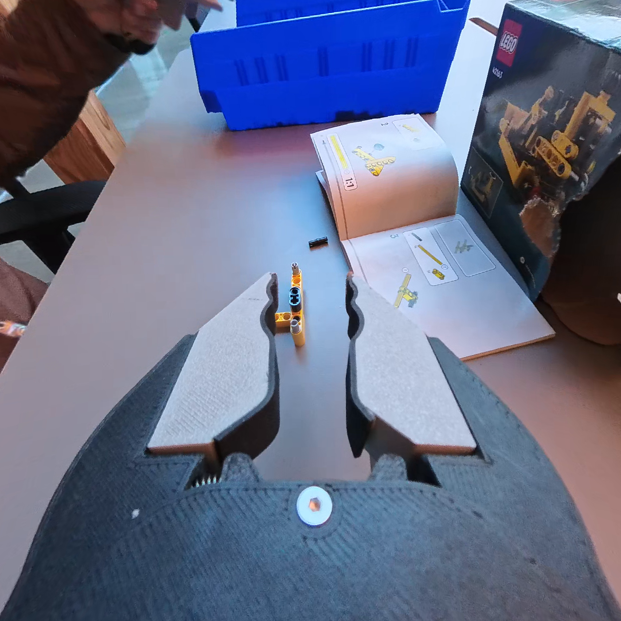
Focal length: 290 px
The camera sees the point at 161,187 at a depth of 33.0 cm.
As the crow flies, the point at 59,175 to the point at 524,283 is 129.9 cm.
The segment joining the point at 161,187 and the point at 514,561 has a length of 39.0 cm.
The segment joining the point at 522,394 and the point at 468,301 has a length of 6.3 cm.
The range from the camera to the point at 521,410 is 15.7 cm.
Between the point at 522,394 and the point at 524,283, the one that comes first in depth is the point at 522,394.
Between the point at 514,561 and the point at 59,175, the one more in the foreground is the point at 514,561.
